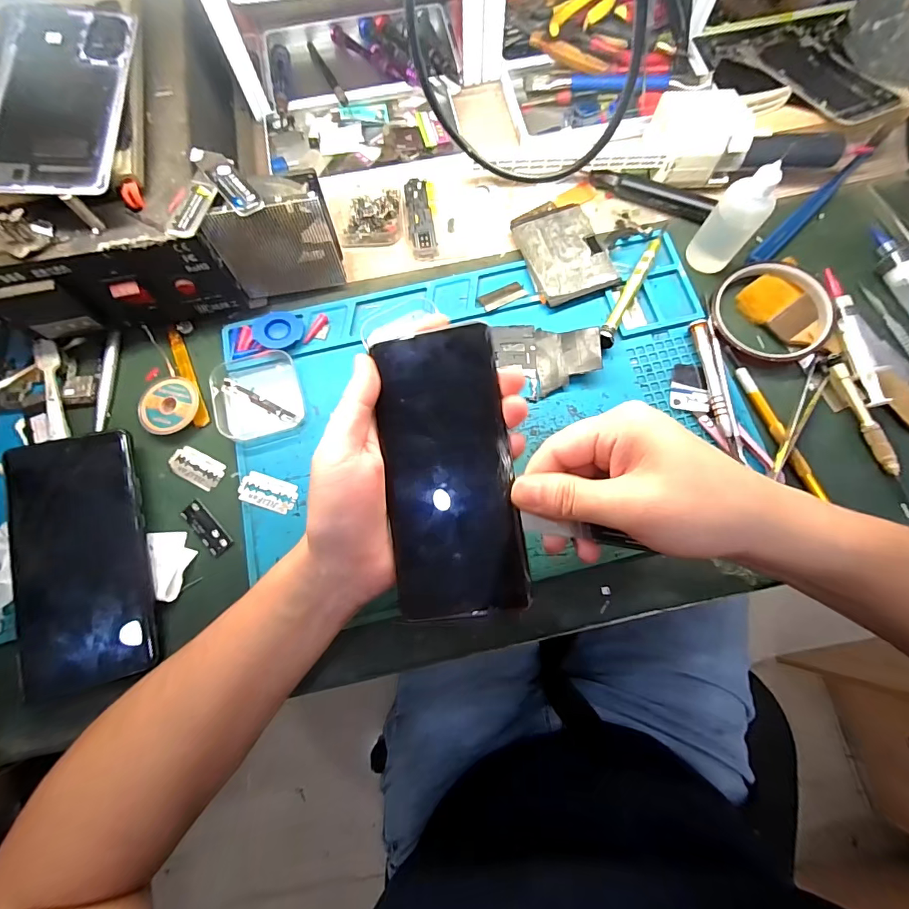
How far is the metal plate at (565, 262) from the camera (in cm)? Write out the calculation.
Edge pixels: (536, 212), (580, 298)
Physical span ≈ 8.0 cm
Span in the image = sqrt((580 - 536)^2 + (298 - 212)^2) = 97 px
Focal length ≈ 420 px
Depth = focal length * physical span / span in the image = 420 * 8.0 / 97 = 34.6 cm
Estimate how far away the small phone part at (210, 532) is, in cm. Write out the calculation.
Edge pixels: (186, 505), (225, 552)
Physical span ≈ 4.3 cm
Span in the image = sqrt((225 - 186)^2 + (552 - 505)^2) = 61 px
Depth = focal length * physical span / span in the image = 420 * 4.3 / 61 = 29.6 cm
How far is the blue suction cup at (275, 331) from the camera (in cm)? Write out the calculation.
Edge pixels: (251, 328), (305, 328)
Physical span ≈ 4.2 cm
Span in the image = 305 - 251 = 54 px
Depth = focal length * physical span / span in the image = 420 * 4.2 / 54 = 32.7 cm
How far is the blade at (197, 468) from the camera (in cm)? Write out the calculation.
Edge pixels: (171, 455), (220, 481)
Physical span ≈ 4.1 cm
Span in the image = sqrt((220 - 171)^2 + (481 - 455)^2) = 55 px
Depth = focal length * physical span / span in the image = 420 * 4.1 / 55 = 31.3 cm
